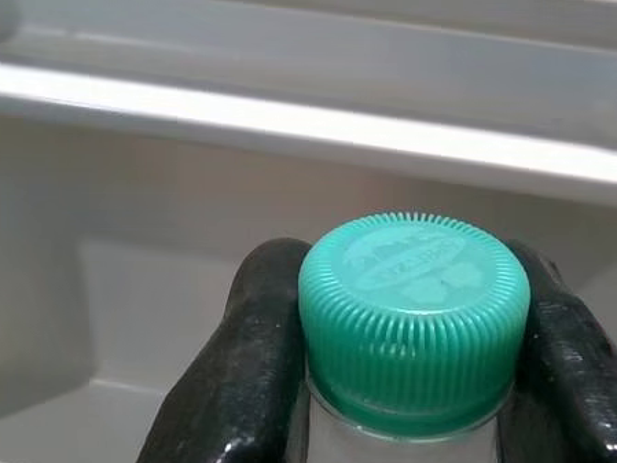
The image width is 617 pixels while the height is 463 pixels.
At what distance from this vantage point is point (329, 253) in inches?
3.03

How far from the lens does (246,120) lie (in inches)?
7.45

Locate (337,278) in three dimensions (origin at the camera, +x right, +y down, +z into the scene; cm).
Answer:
(0.4, 0.6, 7.1)

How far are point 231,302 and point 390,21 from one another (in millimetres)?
114

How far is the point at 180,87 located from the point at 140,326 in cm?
17.6

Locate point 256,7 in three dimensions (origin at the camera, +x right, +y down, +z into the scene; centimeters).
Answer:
(-1.5, -6.7, 16.6)

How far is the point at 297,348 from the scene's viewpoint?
67 mm

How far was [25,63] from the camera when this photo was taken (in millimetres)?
195

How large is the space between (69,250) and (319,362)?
10.53 inches

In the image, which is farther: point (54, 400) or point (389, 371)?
point (54, 400)

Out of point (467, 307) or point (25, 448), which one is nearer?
point (467, 307)

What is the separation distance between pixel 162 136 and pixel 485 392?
6.34 inches

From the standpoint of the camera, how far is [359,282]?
70mm

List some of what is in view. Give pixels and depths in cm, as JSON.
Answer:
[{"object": "teal cap", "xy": [415, 319], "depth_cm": 6.4}]

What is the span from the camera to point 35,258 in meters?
0.309

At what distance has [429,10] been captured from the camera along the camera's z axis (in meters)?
0.153

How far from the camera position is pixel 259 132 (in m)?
0.189

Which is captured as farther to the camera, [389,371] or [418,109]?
[418,109]
